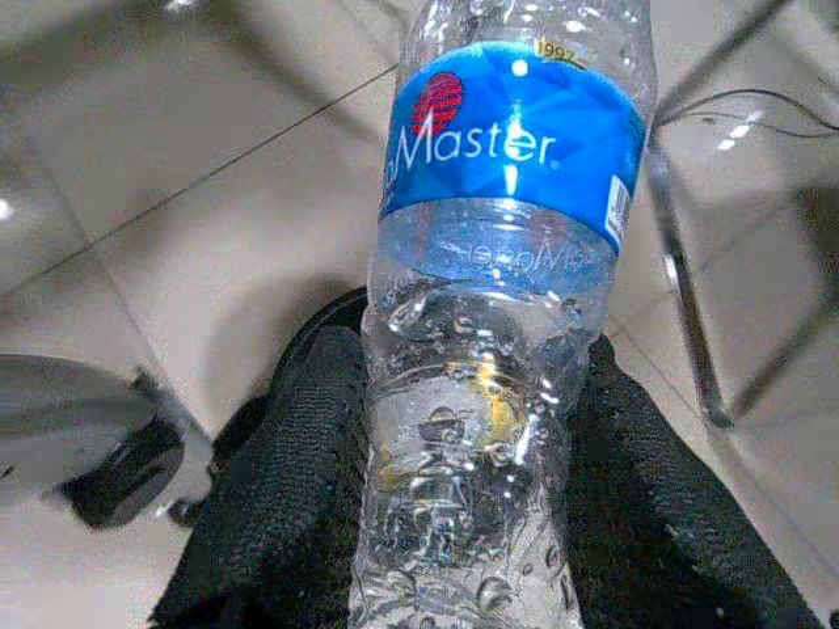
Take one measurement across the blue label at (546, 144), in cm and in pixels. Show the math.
Real size ≈ 4.4 cm
Opposite edges: (391, 124), (638, 157)
Apparent size = √((638 - 391)² + (157 - 124)²) = 249 px
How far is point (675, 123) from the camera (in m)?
0.821
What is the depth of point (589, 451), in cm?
7.6
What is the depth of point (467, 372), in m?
0.081
